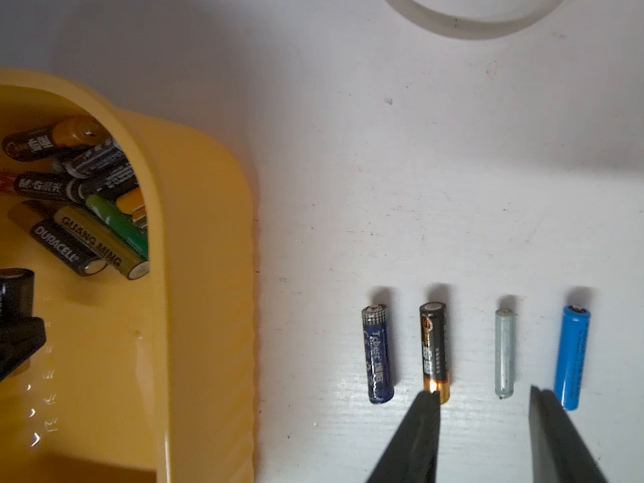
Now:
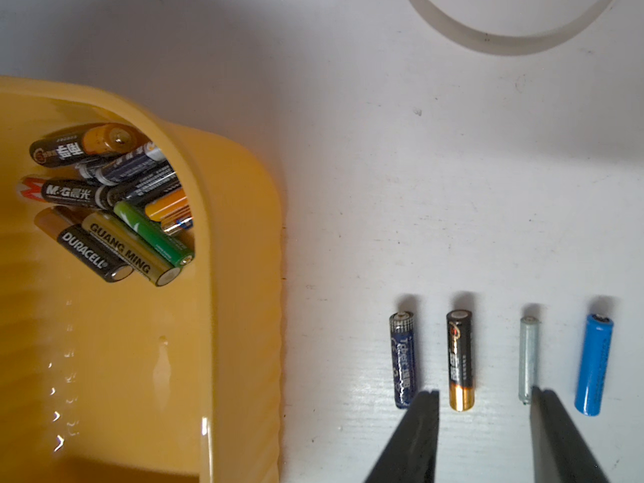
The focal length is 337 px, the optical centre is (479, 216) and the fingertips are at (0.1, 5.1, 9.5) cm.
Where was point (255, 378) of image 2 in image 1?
[223, 372]
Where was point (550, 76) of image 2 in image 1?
[521, 62]
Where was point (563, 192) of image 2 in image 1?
[537, 180]
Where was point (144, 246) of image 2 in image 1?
[115, 238]
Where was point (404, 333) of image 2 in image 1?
[376, 325]
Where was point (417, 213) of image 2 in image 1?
[389, 204]
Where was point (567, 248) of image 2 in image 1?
[542, 237]
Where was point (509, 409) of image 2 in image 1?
[487, 404]
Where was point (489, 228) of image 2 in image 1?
[462, 218]
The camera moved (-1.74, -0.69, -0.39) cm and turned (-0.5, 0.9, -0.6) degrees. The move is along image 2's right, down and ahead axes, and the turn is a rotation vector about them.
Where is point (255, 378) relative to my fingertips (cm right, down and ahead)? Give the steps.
Same point in image 1: (223, 372)
Lens distortion: small
With the camera's turn undone = (223, 372) rotated by (0.5, -0.9, 0.6) degrees = (214, 368)
Parallax in x = 214 - 255 = -41 px
Pixels from centre = 214 - 479 = -265 px
Depth = (focal length × move right - pixels from centre × move ahead) / parallax = (337 × (-1.74) - (-265) × (-0.39)) / (-41) = (-586.38 - 103.35) / (-41) = -689.73 / (-41) = 16.8 cm
Right of the camera ≈ -11.2 cm
Down from the camera ≈ 7.6 cm
From the fingertips = (right, down, depth) - fingertips = (-11.2, 7.6, 16.8) - (0.1, 5.1, 9.5) = (-11.3, 2.5, 7.3) cm
Between the fingers? no
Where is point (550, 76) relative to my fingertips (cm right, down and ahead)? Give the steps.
Same point in image 1: (521, 62)
Lens distortion: small
With the camera's turn undone = (521, 62) rotated by (0.5, -0.9, 0.6) degrees = (517, 59)
Parallax in x = 517 - 550 = -33 px
Pixels from centre = 517 - 479 = 38 px
Depth = (focal length × move right - pixels from centre × move ahead) / parallax = (337 × (-1.74) - 38 × (-0.39)) / (-33) = (-586.38 - (-14.82)) / (-33) = -571.56 / (-33) = 17.3 cm
Right of the camera ≈ 3.7 cm
Down from the camera ≈ -6.7 cm
From the fingertips = (right, down, depth) - fingertips = (3.7, -6.7, 17.3) - (0.1, 5.1, 9.5) = (3.6, -11.8, 7.8) cm
Between the fingers? no
